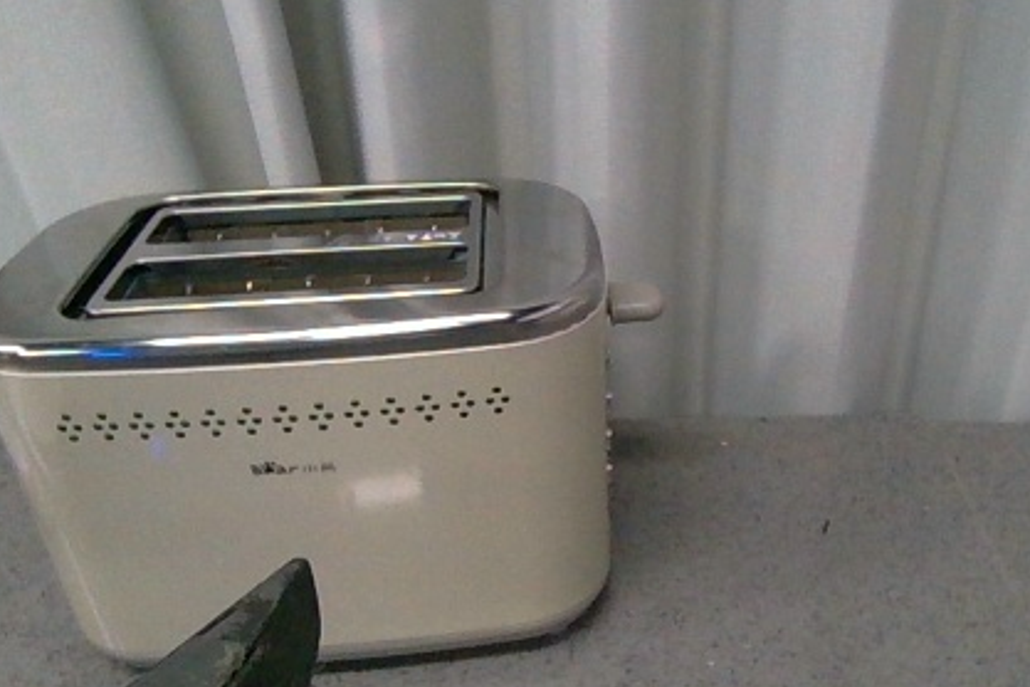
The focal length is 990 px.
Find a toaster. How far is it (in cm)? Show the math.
Position in the image: (349, 379)
Edge pixels: (3, 439), (605, 409)
Apparent size = √((605 − 3)² + (439 − 409)²) = 603 px
True size ≈ 23.2 cm
Distance = focal length × true size / apparent size = 990 × 23.2 / 603 = 38.1 cm
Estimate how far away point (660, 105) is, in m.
0.552
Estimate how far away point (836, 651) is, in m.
0.459
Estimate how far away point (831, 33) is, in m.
0.519
